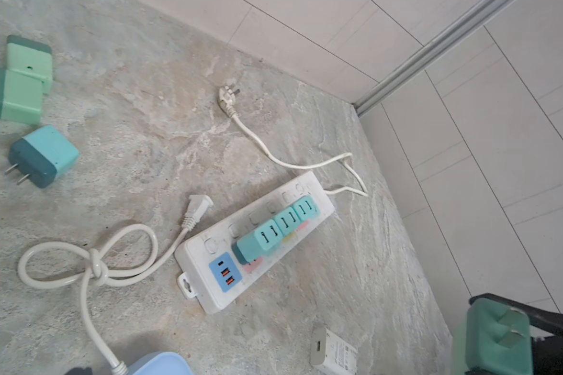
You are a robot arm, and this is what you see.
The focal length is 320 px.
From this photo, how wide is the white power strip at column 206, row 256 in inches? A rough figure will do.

3

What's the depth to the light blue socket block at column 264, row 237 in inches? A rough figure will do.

14

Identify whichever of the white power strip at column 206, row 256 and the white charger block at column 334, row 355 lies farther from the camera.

white charger block

